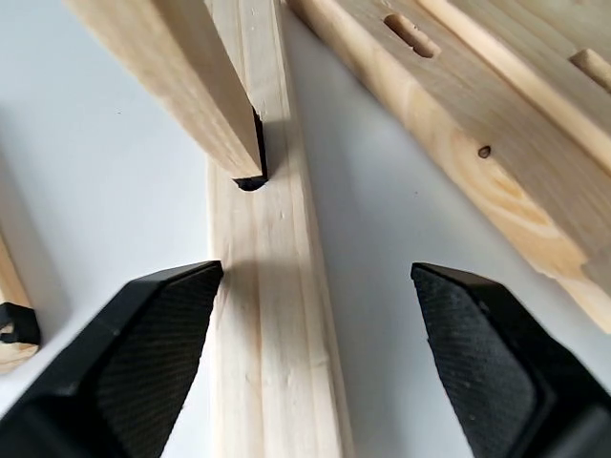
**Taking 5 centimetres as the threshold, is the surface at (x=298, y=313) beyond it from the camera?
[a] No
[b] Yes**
[b] Yes

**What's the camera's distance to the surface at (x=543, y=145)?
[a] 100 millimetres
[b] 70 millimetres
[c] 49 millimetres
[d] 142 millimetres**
[a] 100 millimetres

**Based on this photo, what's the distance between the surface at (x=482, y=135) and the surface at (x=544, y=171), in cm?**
2.3 centimetres

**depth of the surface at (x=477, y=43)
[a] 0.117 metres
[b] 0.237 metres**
[a] 0.117 metres

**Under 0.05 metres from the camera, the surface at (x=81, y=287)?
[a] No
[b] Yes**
[a] No

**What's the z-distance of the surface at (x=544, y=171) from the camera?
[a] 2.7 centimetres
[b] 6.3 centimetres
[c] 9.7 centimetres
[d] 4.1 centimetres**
[c] 9.7 centimetres

